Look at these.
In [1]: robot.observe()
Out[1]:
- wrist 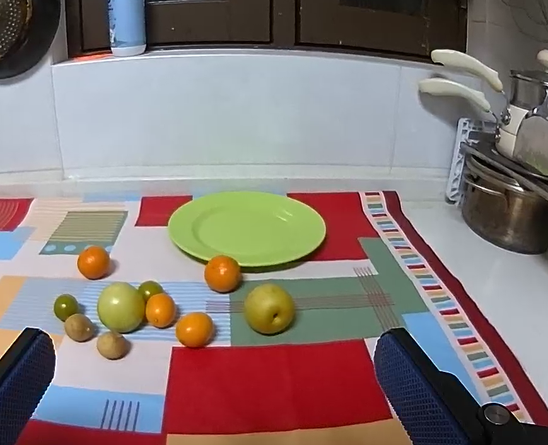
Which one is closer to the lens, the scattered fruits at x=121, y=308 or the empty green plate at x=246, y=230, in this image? The scattered fruits
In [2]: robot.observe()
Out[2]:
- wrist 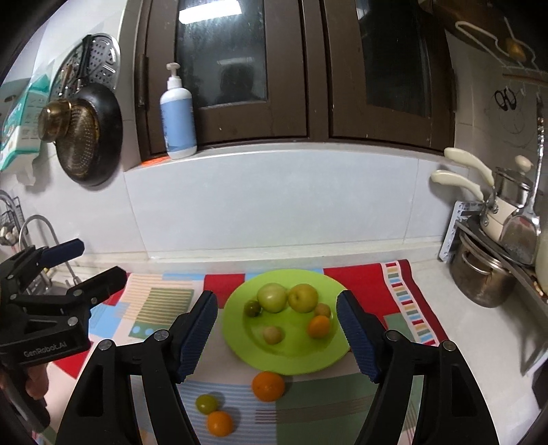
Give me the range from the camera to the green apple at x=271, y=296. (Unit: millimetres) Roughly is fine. 319 millimeters
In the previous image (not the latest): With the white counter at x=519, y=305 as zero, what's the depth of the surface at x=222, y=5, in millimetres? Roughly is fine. 156 millimeters
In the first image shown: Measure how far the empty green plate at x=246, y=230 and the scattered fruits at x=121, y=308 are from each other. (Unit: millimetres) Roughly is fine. 249 millimeters
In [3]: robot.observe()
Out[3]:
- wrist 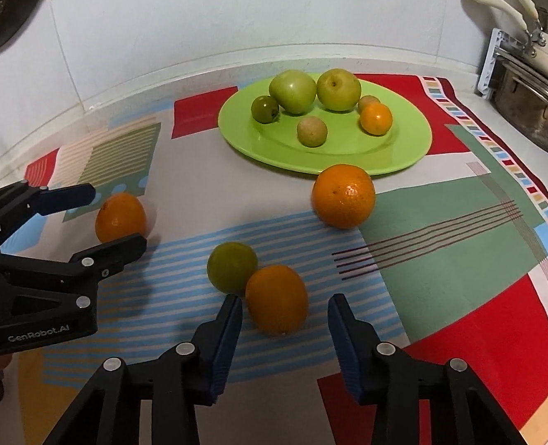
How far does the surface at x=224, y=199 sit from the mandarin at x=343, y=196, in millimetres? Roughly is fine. 91 millimeters
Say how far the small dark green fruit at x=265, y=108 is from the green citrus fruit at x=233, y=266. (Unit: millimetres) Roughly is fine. 170 millimeters
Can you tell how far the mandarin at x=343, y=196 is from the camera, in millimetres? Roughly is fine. 143 millimeters
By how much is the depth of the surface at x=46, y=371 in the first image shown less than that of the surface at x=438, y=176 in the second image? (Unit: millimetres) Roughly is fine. 221 millimeters
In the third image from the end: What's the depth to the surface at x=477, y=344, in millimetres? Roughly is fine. 362 millimeters
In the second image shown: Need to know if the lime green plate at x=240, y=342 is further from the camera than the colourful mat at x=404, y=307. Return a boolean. False
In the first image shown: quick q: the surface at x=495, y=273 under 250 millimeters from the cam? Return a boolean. False
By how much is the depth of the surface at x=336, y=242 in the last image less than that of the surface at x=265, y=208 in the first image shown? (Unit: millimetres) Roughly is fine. 448 millimeters
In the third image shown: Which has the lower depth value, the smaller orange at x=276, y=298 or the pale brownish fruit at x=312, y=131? The smaller orange
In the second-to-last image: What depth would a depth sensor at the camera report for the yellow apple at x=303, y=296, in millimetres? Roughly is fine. 313 millimeters
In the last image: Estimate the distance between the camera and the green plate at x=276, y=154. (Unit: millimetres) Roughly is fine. 197 millimeters
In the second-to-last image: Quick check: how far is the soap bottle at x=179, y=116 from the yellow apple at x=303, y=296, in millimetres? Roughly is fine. 367 millimeters
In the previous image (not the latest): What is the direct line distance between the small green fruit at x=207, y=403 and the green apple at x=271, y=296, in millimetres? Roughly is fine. 188 millimeters
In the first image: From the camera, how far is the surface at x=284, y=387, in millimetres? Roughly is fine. 312 millimeters
